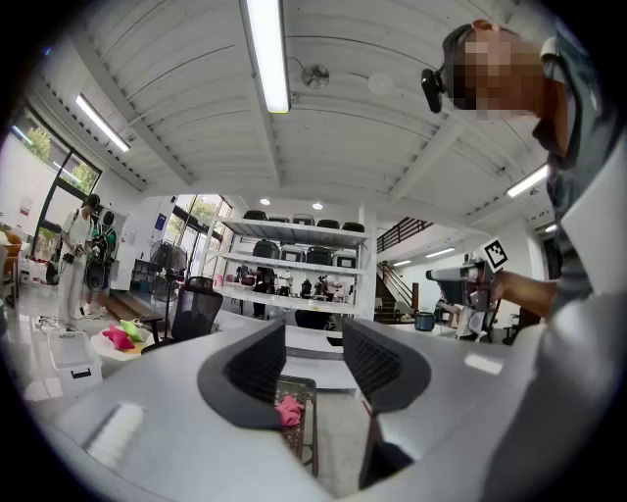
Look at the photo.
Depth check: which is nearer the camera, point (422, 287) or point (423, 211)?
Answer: point (423, 211)
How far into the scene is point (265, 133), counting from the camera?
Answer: approx. 131 cm
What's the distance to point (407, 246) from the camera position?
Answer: approx. 494 cm
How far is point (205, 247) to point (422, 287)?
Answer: approx. 694 cm
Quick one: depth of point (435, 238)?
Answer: approx. 370 cm
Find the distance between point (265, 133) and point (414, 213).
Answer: approx. 269 cm
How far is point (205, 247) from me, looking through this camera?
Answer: approx. 151 cm
